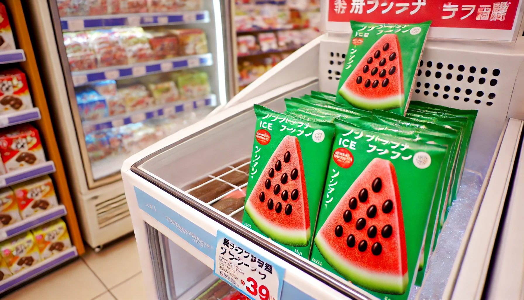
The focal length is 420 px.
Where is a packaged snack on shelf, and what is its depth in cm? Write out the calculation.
Pixel: (287, 178)
Edge pixels: (282, 245), (292, 117)
Size in the image = sqrt((292 - 282)^2 + (245 - 117)^2) = 128 px
Real size ≈ 19.2 cm
Depth = focal length * real size / size in the image = 420 * 19.2 / 128 = 63.0 cm
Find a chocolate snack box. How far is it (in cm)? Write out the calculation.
Pixel: (35, 196)
Edge pixels: (17, 204), (53, 187)
Size in the image = sqrt((53 - 17)^2 + (204 - 187)^2) = 40 px
Real size ≈ 13.6 cm
Depth = focal length * real size / size in the image = 420 * 13.6 / 40 = 142.8 cm
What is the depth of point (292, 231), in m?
0.611
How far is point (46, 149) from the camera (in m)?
1.434
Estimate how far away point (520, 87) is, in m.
0.705
